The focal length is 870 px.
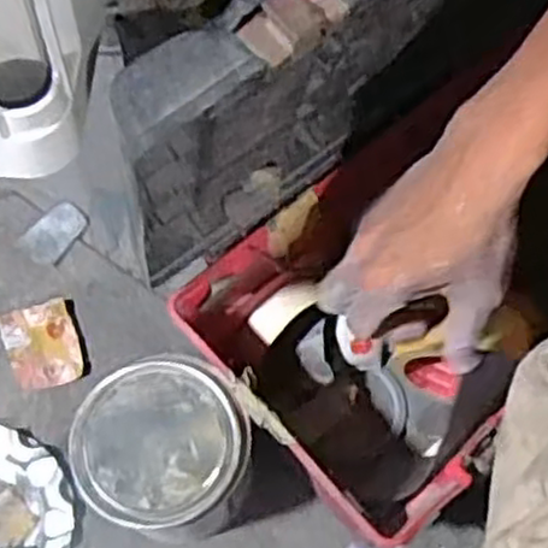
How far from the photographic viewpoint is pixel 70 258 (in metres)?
0.696

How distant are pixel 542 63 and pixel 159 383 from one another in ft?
0.926

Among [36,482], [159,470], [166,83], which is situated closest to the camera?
[166,83]

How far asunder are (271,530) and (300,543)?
0.023 meters

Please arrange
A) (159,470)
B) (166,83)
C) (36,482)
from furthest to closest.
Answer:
(36,482) → (159,470) → (166,83)

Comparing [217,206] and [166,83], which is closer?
[166,83]

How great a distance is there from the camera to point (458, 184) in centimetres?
43.8

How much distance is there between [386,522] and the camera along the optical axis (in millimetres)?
511

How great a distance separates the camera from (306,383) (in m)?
0.618

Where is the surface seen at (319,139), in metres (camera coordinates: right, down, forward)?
(0.029, -0.085, 0.551)

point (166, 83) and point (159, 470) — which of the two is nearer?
point (166, 83)

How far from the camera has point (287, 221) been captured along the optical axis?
1.806 ft

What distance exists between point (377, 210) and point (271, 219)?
8.4cm

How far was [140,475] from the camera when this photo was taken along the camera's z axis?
1.656 ft

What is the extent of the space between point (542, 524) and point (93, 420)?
0.929ft

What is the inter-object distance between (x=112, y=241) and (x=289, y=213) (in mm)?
214

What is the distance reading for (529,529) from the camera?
32.7 centimetres

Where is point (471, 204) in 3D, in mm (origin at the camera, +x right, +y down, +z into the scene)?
(99, -35, 433)

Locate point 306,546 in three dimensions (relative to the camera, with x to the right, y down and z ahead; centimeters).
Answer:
(2.3, 19.5, 61.5)

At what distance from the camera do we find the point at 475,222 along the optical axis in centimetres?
43.9

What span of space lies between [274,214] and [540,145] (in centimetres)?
18.3

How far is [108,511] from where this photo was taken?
49.7cm

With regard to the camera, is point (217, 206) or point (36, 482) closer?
point (217, 206)
